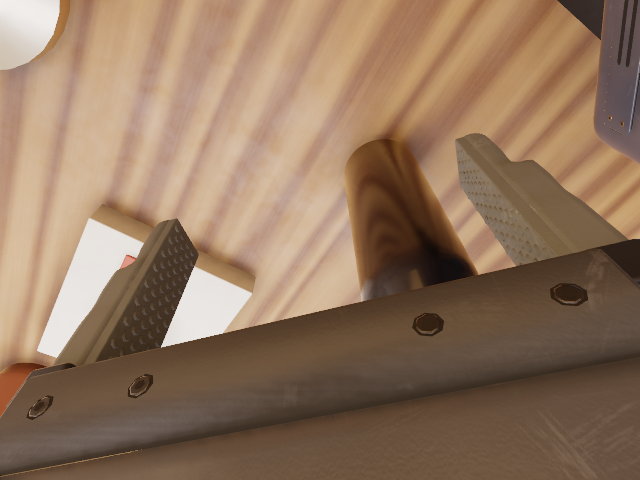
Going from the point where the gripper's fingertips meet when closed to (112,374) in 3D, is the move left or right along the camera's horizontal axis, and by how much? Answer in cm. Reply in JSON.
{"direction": "left", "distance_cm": 3.7}

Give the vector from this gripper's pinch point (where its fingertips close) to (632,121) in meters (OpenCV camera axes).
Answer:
(0.200, -0.060, 0.092)

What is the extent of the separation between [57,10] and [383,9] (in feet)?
0.950

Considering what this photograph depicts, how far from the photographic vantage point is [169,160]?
44.1 centimetres

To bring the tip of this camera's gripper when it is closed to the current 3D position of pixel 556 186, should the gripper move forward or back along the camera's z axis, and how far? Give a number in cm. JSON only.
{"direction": "back", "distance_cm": 5.5}

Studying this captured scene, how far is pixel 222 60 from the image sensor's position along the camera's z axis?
383 millimetres

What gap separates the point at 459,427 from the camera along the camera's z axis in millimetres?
46

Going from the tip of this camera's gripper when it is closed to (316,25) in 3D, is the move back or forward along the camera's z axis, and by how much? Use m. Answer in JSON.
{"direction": "forward", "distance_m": 0.212}

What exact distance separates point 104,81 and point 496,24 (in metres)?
0.387

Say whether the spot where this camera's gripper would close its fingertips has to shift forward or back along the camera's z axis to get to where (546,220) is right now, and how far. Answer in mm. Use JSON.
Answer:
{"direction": "back", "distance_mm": 65}

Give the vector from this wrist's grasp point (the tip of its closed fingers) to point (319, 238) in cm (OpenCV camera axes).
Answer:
(0.1, 1.3, 34.8)

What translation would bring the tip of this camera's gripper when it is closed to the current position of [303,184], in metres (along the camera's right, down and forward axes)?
(-0.018, -0.050, 0.304)

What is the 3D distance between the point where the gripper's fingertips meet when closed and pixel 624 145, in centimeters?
23.7

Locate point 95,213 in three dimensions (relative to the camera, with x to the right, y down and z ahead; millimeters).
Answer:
(-260, -31, 452)

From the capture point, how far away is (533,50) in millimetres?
381

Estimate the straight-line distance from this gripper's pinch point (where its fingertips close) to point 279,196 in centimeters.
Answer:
31.9

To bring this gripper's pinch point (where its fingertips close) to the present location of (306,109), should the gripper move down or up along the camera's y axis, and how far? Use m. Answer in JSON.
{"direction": "up", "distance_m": 0.122}

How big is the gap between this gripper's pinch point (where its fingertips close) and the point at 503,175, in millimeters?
70

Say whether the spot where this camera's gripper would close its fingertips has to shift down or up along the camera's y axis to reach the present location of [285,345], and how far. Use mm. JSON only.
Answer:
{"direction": "down", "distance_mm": 33}

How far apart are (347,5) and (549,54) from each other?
0.671 ft
